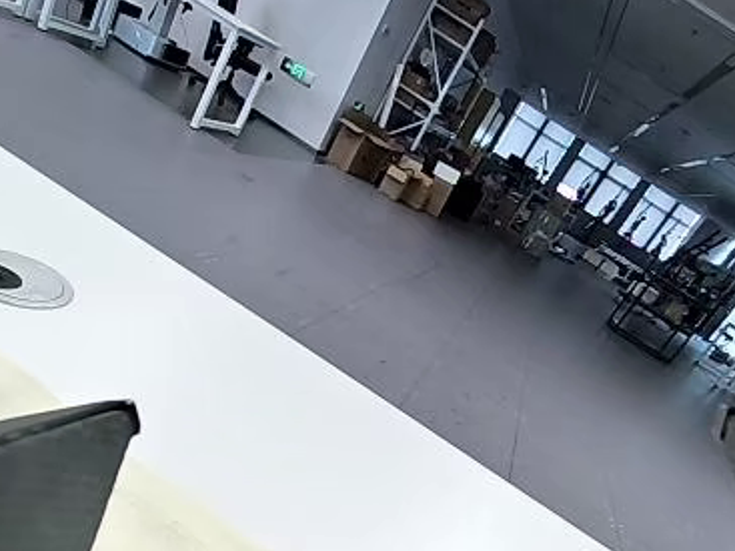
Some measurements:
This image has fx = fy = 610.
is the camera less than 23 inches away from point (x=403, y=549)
yes
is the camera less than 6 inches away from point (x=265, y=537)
no
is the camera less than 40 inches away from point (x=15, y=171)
yes
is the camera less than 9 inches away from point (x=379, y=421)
no
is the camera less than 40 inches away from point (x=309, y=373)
yes
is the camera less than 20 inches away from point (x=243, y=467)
yes
